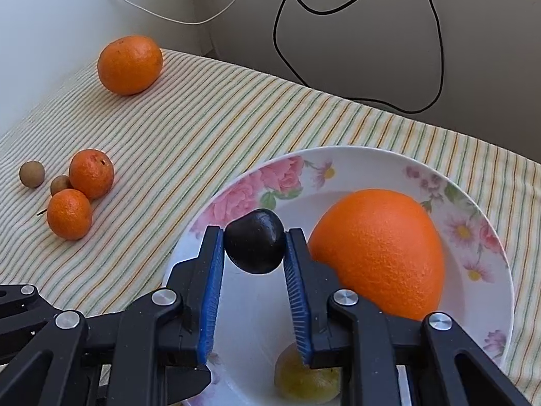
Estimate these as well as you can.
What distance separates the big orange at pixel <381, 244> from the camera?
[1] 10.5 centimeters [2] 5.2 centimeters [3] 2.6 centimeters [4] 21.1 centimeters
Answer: [1] 10.5 centimeters
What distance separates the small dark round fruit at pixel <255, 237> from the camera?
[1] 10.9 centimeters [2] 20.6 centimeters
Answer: [1] 10.9 centimeters
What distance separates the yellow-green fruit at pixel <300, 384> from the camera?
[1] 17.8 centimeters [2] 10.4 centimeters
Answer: [2] 10.4 centimeters
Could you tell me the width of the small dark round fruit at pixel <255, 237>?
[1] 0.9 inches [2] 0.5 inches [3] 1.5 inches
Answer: [1] 0.9 inches
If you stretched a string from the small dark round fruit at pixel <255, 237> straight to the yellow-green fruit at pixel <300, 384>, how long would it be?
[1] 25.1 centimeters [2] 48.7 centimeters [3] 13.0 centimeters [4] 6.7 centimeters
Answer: [4] 6.7 centimeters
